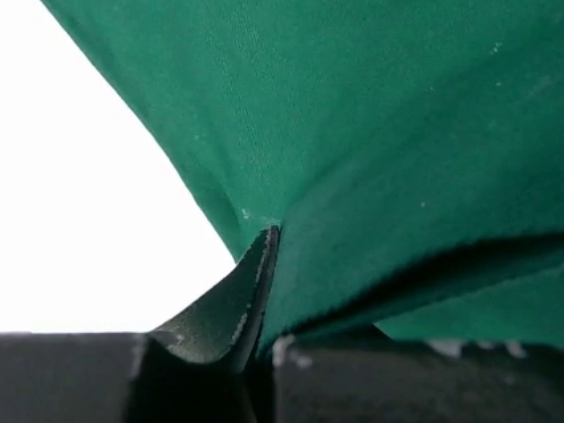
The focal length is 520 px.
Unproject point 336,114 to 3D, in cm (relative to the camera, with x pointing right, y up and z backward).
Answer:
(1.6, 2.9, -15.5)

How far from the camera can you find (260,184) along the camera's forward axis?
189 millimetres

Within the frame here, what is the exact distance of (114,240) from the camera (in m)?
0.279

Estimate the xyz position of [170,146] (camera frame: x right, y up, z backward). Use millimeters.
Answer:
(-46, 27, -214)

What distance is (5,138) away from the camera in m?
0.301

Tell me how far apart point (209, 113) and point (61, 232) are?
161mm

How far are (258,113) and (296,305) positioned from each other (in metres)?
0.098

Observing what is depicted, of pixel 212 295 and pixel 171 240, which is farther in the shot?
pixel 171 240

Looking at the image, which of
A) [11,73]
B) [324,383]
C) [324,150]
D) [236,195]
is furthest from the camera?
[11,73]

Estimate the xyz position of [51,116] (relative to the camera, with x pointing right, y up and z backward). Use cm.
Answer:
(-11.6, 4.8, -26.1)

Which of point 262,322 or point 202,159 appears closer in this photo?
point 262,322

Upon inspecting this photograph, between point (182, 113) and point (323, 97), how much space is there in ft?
0.221

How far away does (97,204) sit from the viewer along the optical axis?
0.273 metres

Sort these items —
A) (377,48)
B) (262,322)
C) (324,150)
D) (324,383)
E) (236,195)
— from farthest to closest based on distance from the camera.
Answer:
(236,195) > (324,150) > (377,48) > (262,322) > (324,383)

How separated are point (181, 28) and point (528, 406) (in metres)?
0.172

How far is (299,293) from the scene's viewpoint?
0.095 m

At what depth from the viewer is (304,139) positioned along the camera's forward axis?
0.166 meters

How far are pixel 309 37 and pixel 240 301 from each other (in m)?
0.090

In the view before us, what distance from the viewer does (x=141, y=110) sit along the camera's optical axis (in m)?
0.214

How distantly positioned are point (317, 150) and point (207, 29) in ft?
0.178

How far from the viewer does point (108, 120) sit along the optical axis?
23.5 cm

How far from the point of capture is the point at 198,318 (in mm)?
84

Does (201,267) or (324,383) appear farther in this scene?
(201,267)
